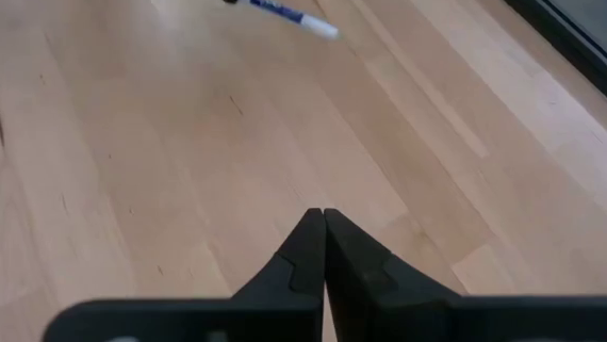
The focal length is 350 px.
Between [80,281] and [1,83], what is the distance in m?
0.188

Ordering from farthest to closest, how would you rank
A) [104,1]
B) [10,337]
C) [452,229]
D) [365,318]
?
[104,1], [452,229], [10,337], [365,318]

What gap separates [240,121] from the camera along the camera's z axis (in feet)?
0.929

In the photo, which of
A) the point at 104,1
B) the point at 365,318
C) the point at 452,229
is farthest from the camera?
the point at 104,1

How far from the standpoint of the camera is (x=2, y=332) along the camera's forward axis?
203 millimetres

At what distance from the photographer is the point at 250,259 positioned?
23.7cm

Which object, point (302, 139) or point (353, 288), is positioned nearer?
point (353, 288)

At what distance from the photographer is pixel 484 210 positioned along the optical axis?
27.1 centimetres

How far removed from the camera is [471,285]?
0.245m

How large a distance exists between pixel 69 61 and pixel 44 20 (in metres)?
0.059

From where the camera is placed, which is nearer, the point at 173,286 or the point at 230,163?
the point at 173,286

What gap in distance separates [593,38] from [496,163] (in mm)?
192

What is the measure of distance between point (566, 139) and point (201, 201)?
0.317 m

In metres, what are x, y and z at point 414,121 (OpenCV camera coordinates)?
(0.096, -0.043, 0.301)

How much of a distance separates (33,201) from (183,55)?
0.545 ft

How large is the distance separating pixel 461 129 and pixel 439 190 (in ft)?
0.216

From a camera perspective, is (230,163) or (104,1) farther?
(104,1)

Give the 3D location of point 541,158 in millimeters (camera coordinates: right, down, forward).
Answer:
(204, -11, 298)

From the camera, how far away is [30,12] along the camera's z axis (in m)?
0.312

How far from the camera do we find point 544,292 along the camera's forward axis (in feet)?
0.815

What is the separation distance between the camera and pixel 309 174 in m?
0.270

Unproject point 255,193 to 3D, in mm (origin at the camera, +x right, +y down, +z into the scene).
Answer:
(-36, 17, 258)

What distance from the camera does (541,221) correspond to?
0.272 meters
